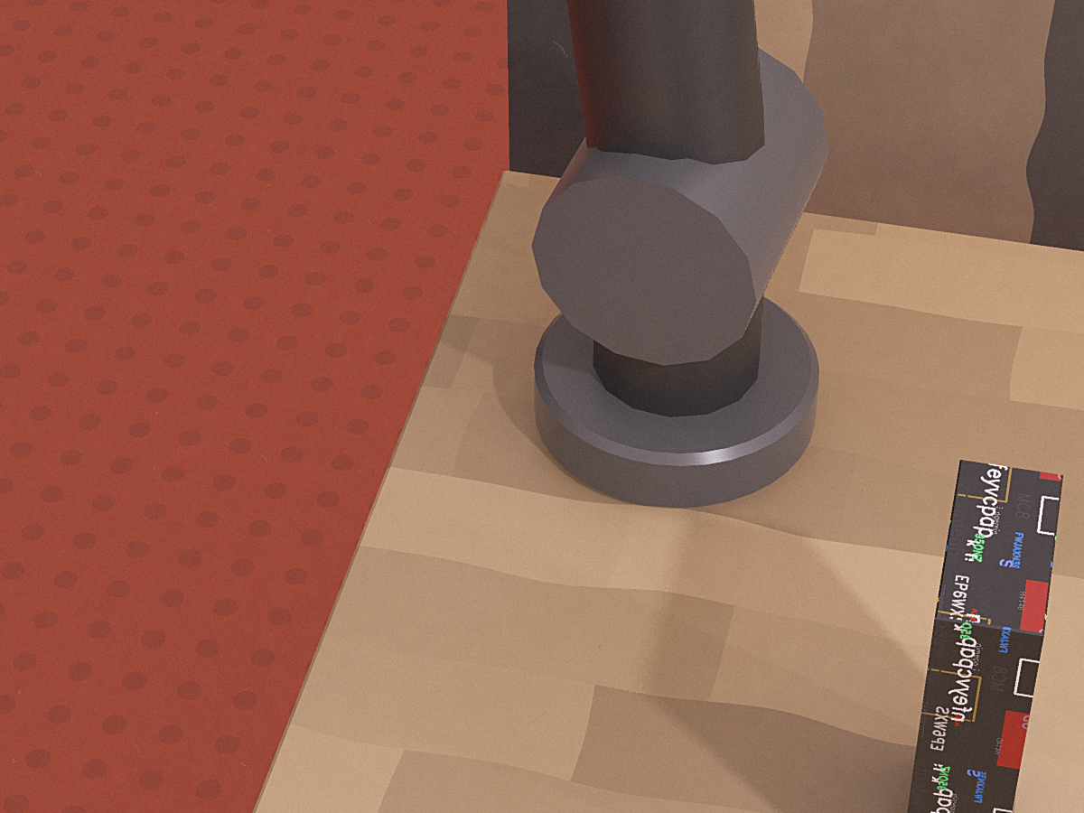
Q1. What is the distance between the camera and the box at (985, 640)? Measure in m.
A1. 0.97

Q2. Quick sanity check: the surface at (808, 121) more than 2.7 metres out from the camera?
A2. No.

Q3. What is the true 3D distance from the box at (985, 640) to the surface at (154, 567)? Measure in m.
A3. 1.54

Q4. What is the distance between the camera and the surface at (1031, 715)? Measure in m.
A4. 1.17

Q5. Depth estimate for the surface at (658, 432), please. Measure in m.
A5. 1.25

